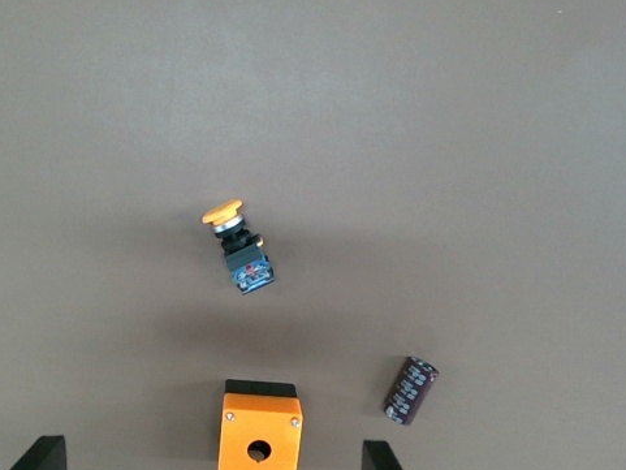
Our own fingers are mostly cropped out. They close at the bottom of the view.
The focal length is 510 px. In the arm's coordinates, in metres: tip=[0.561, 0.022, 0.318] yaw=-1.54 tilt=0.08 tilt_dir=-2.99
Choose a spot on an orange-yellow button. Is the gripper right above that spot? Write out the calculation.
Orange-yellow button: at (238, 250)
Going straight down, the gripper lands at: (233, 272)
Offset right in the picture ≈ 0.006 m
Offset up in the picture ≈ 0.019 m
Picture right, in the arm's axes = (cos(yaw), sin(yaw)) = (cos(-1.54), sin(-1.54)) = (0.031, -1.000)
Picture up, in the arm's axes = (-sin(yaw), cos(yaw)) = (1.000, 0.031)
Move = offset right * picture right + offset up * picture up = 0.006 * (0.031, -1.000) + 0.019 * (1.000, 0.031) = (0.019, -0.005) m
New position = tip + move = (0.561, 0.022) + (0.019, -0.005) = (0.580, 0.017) m
Distance to move = sqrt(0.019^2 + (-0.005)^2) = 0.01965 m
Lined up (within 0.02 m)? 0.01965 < 0.02, so yes
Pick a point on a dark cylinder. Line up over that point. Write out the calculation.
Dark cylinder: at (409, 388)
Going straight down, the gripper lands at: (233, 272)
Offset right in the picture ≈ 0.167 m
Offset up in the picture ≈ -0.120 m
Picture right, in the arm's axes = (cos(yaw), sin(yaw)) = (cos(-1.54), sin(-1.54)) = (0.031, -1.000)
Picture up, in the arm's axes = (-sin(yaw), cos(yaw)) = (1.000, 0.031)
Move = offset right * picture right + offset up * picture up = 0.167 * (0.031, -1.000) + (-0.120) * (1.000, 0.031) = (-0.115, -0.171) m
New position = tip + move = (0.561, 0.022) + (-0.115, -0.171) = (0.446, -0.149) m
Distance to move = sqrt((-0.115)^2 + (-0.171)^2) = 0.206 m
Lined up already (within 0.02 m)? 0.206 >= 0.02, so no
